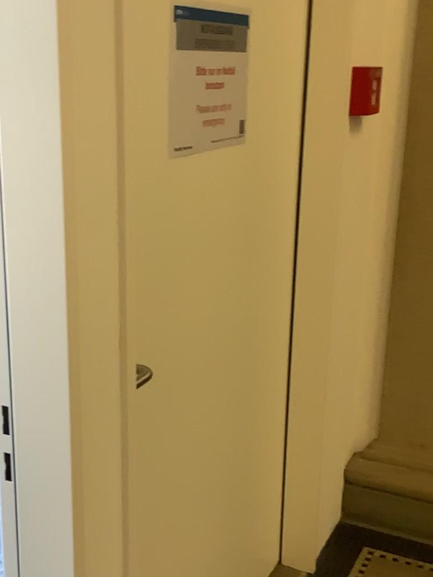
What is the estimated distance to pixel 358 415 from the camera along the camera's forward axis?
10.3ft

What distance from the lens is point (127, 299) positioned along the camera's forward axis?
4.86ft

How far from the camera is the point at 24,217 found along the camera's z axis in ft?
4.00

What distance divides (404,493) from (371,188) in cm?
105

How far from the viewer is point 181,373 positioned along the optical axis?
193 centimetres

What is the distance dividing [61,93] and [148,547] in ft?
3.60

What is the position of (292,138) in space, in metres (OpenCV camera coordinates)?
(0.21, -0.40, 2.39)

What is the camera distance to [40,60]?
115 centimetres

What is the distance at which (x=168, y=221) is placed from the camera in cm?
177

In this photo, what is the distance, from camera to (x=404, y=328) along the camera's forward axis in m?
2.99

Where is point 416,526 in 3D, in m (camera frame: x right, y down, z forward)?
(0.68, 0.81, 3.01)

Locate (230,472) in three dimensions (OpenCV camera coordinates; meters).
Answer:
(0.04, 0.49, 2.34)

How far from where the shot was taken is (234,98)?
2.02 m

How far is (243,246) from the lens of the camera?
2.18 metres
